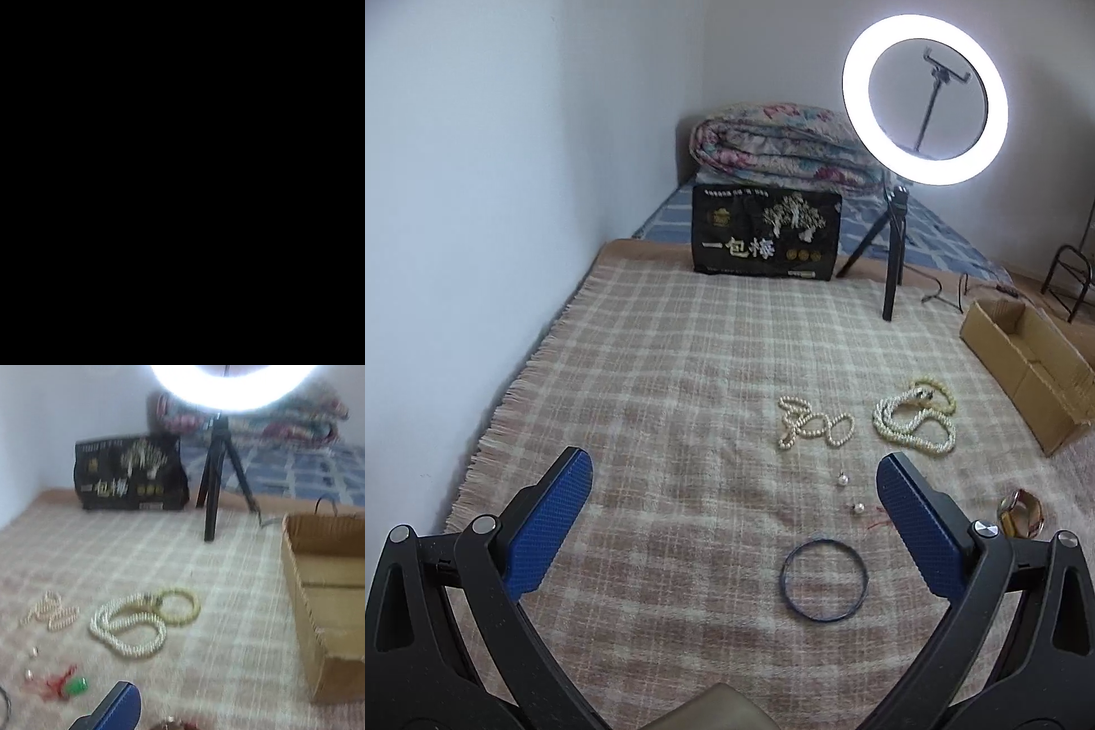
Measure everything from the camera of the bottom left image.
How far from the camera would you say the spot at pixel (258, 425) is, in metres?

1.110 metres or so.

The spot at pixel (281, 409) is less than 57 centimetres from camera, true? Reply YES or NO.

NO

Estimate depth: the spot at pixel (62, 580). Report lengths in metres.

About 0.417 metres.

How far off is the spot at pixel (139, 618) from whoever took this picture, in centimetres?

33.0 centimetres.

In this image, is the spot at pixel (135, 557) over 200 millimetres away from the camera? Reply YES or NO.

YES

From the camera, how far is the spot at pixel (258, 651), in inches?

I'd estimate 10.7 inches.

